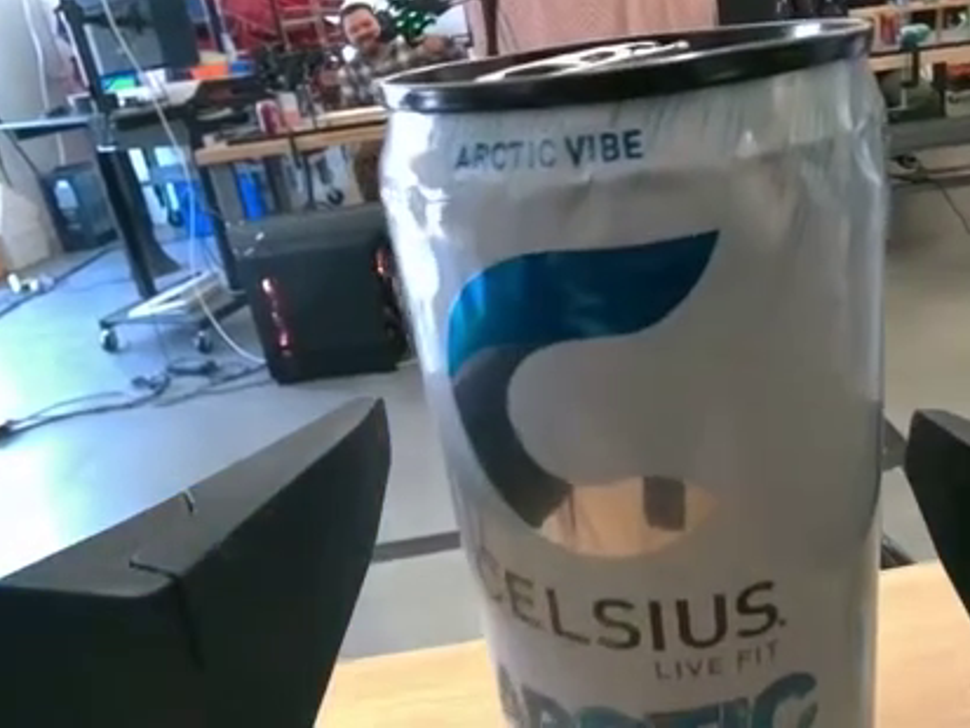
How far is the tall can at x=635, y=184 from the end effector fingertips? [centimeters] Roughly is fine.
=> 5 centimeters.
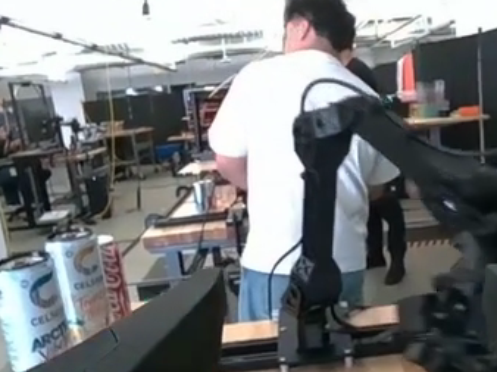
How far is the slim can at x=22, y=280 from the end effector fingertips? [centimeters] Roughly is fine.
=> 44 centimeters.
